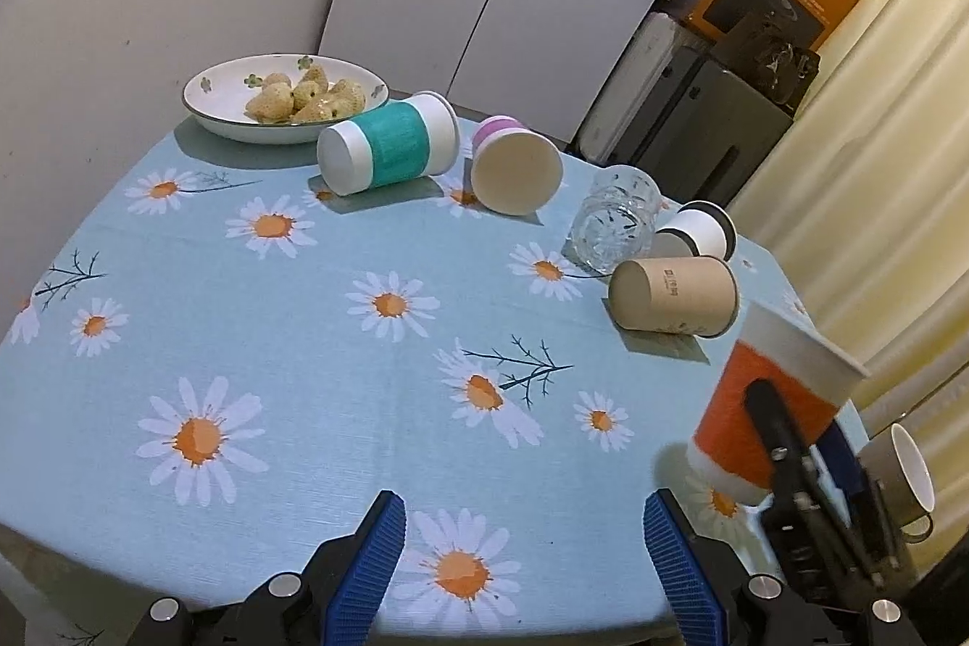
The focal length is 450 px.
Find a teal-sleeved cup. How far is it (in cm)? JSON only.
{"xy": [410, 138], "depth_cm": 27.8}
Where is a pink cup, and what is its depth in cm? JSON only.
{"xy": [515, 160], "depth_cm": 32.3}
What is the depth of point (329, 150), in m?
0.263
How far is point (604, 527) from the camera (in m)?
0.227
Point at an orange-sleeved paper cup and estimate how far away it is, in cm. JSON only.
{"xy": [813, 373], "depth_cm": 17.4}
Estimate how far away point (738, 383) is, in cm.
19.9
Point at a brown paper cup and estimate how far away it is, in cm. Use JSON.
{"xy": [656, 294], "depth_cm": 29.6}
